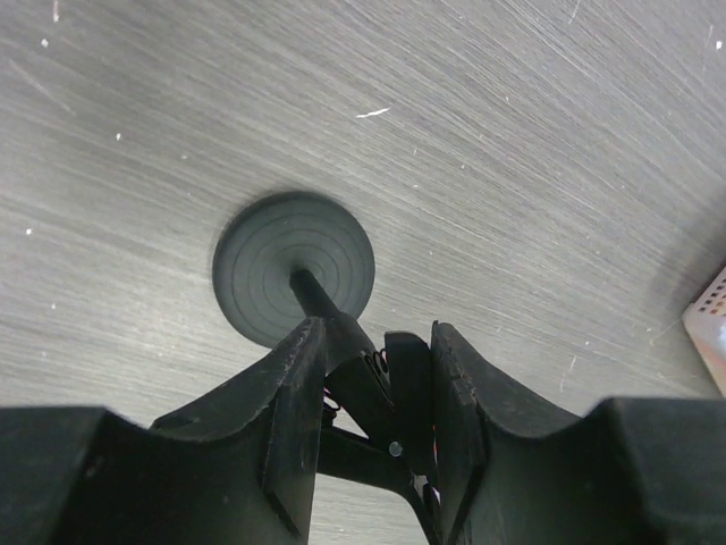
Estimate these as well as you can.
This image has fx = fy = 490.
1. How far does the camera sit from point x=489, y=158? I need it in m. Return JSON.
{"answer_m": 0.380}
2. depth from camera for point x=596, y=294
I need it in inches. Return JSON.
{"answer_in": 18.0}
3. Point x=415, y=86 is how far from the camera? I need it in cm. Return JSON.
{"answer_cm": 34.4}
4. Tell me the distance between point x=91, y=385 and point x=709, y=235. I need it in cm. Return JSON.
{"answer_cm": 57.9}
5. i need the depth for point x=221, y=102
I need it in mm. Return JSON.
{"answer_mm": 302}
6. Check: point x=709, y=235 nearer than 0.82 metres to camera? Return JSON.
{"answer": true}
